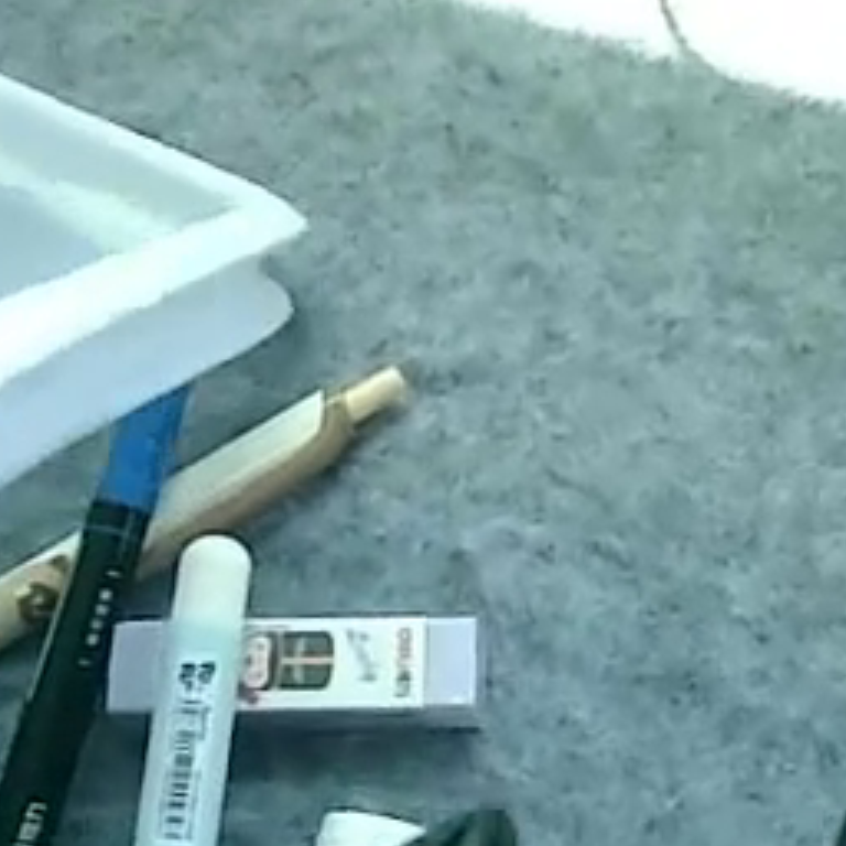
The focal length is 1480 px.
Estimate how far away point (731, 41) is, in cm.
31.0
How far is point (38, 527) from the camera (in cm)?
26.6
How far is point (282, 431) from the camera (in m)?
0.265
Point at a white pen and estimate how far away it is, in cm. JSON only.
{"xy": [206, 622], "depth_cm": 23.4}
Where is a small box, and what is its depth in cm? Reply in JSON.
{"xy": [315, 669], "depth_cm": 24.2}
